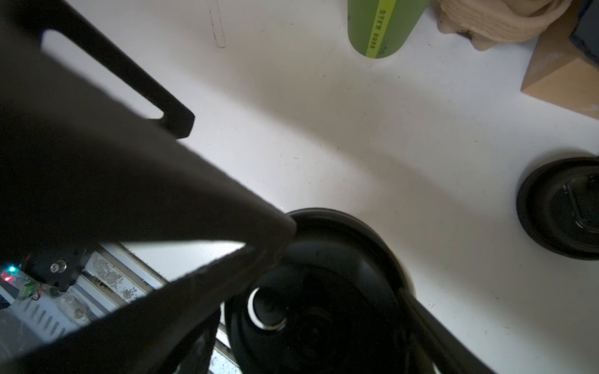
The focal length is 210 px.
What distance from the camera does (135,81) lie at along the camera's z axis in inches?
3.95

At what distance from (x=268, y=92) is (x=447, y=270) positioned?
0.268 metres

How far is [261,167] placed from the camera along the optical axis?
24.4 centimetres

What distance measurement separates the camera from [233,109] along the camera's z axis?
0.254 meters

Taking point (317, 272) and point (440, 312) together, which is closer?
point (317, 272)

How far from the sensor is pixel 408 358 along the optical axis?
81 mm

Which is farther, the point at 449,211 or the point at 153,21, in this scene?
the point at 153,21

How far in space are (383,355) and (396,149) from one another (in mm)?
192

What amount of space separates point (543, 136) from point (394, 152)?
152 millimetres

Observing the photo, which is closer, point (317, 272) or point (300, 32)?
point (317, 272)

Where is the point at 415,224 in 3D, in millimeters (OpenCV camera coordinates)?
(115, 43, 222)

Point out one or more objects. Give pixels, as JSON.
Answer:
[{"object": "black sip lid", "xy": [323, 292]}]

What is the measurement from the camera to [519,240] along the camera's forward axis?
0.212m

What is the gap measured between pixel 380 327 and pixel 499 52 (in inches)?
11.93

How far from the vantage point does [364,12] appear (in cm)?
18.0

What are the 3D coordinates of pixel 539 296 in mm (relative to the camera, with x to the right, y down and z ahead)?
(228, 106, 205)

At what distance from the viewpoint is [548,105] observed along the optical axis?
22.2cm

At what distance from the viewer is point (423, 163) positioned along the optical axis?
228 millimetres
